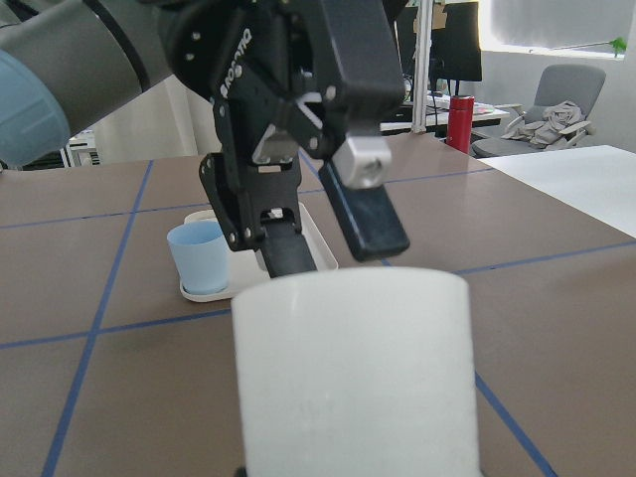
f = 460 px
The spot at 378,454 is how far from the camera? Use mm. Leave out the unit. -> 110
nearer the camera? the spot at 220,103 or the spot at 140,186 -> spot at 220,103
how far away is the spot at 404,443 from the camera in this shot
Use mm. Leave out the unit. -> 111
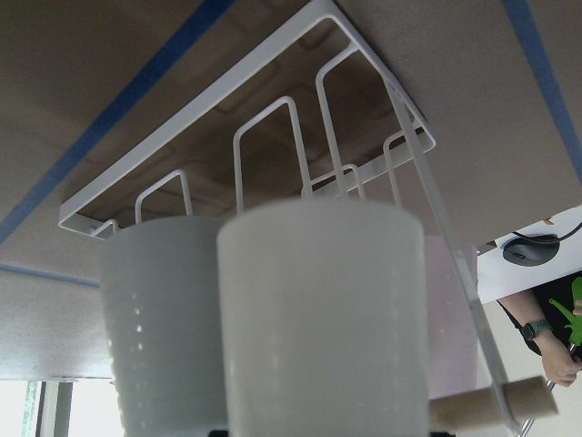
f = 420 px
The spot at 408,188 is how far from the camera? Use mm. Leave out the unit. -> 344
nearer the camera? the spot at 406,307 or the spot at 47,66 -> spot at 406,307
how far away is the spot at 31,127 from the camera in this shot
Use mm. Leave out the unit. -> 228
